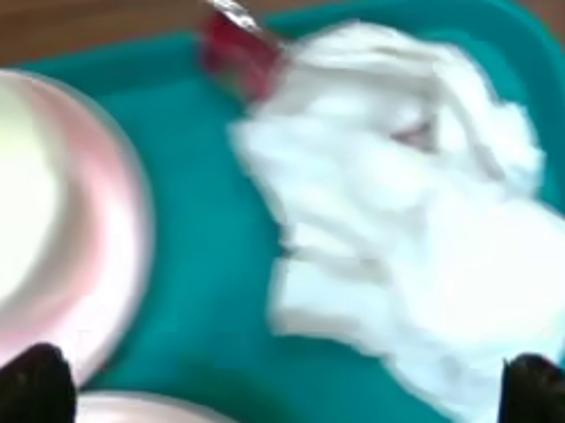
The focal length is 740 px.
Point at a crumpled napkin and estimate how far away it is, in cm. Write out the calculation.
Location: (413, 226)
Endpoints: (338, 342), (491, 88)
Apparent span = √((491 - 338)² + (342 - 88)²) = 297 px
Actual span ≈ 10.3 cm
Depth = focal length × actual span / apparent span = 740 × 10.3 / 297 = 25.7 cm
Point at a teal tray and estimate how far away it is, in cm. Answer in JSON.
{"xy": [199, 212], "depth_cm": 28.6}
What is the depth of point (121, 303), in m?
0.230
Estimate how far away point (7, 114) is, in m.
0.206
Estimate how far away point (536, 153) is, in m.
0.269
